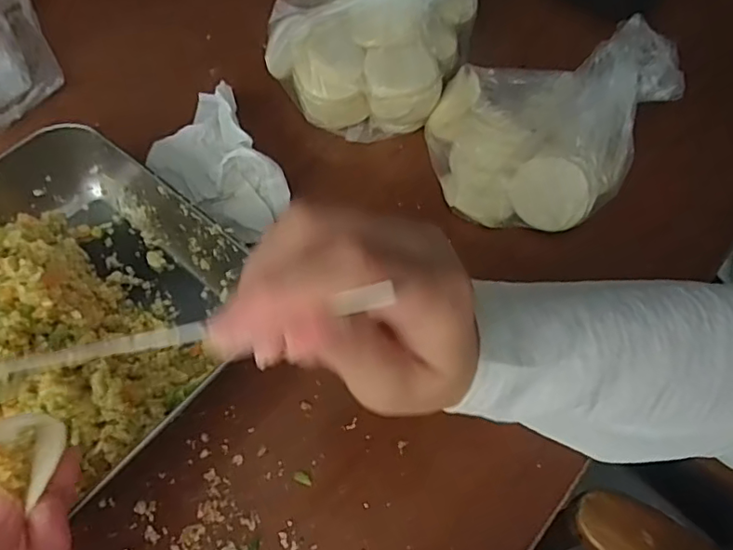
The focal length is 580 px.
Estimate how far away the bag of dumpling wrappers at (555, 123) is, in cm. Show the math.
Edge pixels: (430, 160), (685, 85)
True span ≈ 17.3 cm
Span in the image = √((685 − 430)² + (160 − 85)²) = 266 px
Depth = focal length × true span / span in the image = 580 × 17.3 / 266 = 37.7 cm
